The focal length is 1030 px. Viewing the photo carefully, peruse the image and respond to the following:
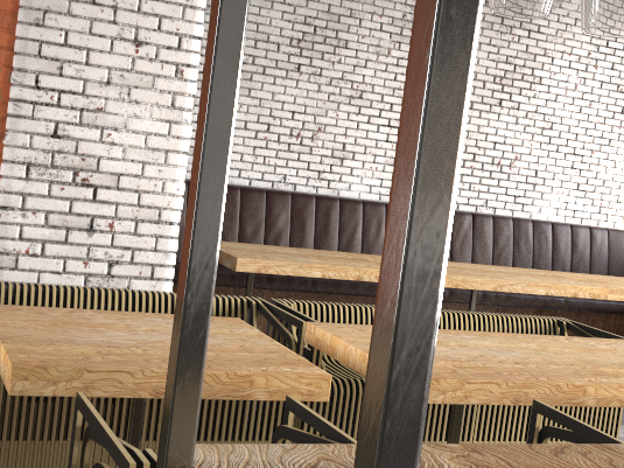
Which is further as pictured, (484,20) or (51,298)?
(484,20)

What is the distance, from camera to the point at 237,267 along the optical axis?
6.61 m

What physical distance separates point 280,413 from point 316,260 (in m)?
2.50

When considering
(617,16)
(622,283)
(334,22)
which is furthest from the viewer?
(334,22)

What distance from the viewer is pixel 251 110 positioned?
29.0 ft

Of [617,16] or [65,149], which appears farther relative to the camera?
[65,149]

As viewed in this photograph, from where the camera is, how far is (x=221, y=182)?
1.32 meters

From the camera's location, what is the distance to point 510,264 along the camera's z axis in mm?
9338

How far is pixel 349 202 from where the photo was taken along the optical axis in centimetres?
877

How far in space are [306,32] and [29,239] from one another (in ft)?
15.3

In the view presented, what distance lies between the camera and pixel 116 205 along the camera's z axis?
16.1 feet

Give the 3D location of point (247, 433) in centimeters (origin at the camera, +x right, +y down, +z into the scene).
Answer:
(-28, 88, 460)

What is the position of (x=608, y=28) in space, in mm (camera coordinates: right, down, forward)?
(393, -272, 1350)

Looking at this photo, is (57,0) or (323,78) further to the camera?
(323,78)

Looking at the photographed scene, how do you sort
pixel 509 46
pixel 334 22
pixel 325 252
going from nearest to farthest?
pixel 325 252 → pixel 334 22 → pixel 509 46

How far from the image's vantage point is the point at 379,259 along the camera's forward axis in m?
7.72

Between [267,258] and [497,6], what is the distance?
5527 mm

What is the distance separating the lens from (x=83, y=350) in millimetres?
3317

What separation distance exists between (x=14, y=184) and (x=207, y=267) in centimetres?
363

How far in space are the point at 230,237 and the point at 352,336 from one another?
4229mm

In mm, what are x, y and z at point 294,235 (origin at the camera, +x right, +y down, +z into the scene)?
(-141, 10, 8538)

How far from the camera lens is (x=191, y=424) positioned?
4.40 ft

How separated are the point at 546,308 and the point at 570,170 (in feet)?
5.86
